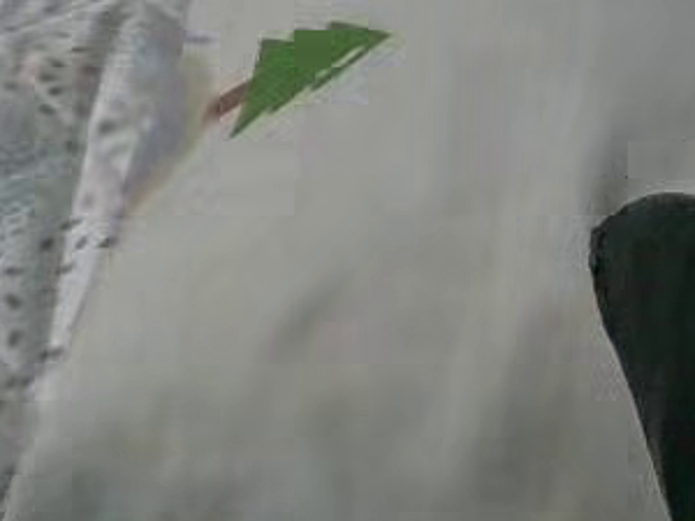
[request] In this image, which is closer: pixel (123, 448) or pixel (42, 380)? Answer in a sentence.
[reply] Pixel (123, 448) is in front.
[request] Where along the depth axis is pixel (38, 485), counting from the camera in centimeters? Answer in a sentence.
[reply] It's roughly 23.0 centimeters from the lens.
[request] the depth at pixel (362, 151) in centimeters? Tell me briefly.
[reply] 22.7 centimeters.
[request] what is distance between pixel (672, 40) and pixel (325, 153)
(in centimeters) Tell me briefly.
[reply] ~8.2 centimeters
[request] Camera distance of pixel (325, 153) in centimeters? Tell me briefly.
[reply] Somewhere near 23.2 centimeters.
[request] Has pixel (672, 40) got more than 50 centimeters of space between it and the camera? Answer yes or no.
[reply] No.
